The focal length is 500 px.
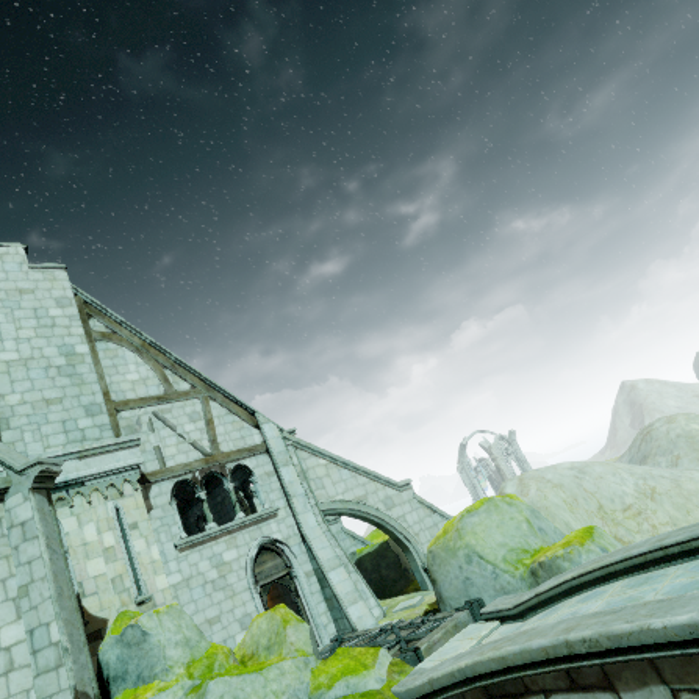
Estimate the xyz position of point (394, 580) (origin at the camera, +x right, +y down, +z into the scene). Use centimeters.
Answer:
(168, 923, 1975)

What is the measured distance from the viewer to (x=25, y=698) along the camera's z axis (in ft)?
22.4

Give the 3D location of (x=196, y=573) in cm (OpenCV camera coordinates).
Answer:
(-427, 620, 1316)

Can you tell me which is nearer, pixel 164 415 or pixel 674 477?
pixel 164 415

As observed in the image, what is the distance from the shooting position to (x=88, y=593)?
10614 mm

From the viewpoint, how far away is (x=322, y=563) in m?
15.0

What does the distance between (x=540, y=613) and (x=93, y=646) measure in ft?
30.3

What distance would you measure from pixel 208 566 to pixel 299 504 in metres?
3.56

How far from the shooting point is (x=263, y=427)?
657 inches

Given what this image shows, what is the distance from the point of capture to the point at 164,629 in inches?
341

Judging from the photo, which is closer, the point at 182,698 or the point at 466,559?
the point at 182,698

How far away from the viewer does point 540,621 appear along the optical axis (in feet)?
28.2

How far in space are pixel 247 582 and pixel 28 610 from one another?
24.0 feet

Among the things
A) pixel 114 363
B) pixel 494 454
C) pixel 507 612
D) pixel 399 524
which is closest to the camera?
pixel 507 612

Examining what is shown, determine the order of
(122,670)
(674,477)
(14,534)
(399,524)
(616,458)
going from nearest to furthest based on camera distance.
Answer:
(14,534)
(122,670)
(399,524)
(674,477)
(616,458)

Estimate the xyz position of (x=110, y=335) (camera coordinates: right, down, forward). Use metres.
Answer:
(-7.71, -0.40, 15.29)

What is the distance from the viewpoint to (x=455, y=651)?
925cm

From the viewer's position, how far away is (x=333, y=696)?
7.85m

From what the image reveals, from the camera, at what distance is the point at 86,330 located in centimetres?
1476

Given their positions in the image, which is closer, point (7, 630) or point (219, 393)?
point (7, 630)

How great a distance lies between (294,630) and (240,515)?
20.3ft

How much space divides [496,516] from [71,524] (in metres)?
10.3

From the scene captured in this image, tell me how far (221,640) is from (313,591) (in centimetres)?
322
